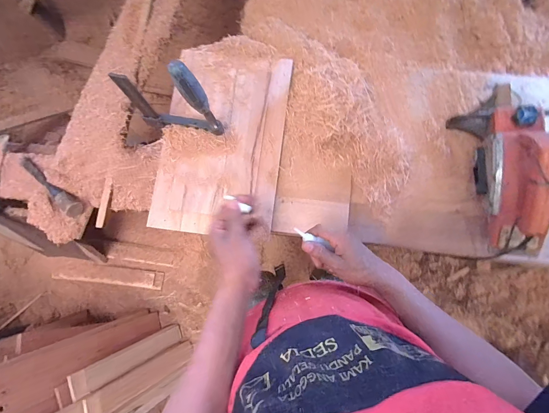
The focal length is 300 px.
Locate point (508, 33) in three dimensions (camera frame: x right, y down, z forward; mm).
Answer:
(549, -406, 698)

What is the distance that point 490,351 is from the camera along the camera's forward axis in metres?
0.372

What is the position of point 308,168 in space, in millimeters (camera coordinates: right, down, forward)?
(71, -80, 627)

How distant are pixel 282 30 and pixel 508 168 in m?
0.533

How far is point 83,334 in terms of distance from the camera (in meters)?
1.145

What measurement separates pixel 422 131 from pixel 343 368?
54.9 cm

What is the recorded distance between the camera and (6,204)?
2.902 feet

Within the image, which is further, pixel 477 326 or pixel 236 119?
pixel 477 326

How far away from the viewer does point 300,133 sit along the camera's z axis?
63.4cm

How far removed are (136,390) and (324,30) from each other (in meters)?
1.325

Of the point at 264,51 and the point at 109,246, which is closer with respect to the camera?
the point at 264,51

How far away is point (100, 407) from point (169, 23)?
122.3cm

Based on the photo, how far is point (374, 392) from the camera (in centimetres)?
23.5

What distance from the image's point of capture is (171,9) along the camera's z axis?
2.916ft

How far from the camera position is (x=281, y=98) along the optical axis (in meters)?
0.647

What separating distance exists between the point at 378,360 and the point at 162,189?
20.00 inches

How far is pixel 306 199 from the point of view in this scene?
2.033 feet

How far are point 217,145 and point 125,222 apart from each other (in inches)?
42.04

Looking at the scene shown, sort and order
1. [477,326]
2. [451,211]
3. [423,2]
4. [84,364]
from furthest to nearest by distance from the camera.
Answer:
[477,326] > [84,364] > [423,2] > [451,211]

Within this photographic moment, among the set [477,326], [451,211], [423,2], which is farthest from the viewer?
[477,326]

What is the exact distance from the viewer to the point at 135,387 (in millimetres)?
1129

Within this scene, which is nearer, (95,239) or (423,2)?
(423,2)

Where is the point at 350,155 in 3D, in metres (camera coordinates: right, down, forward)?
(0.156, -0.104, 0.616)
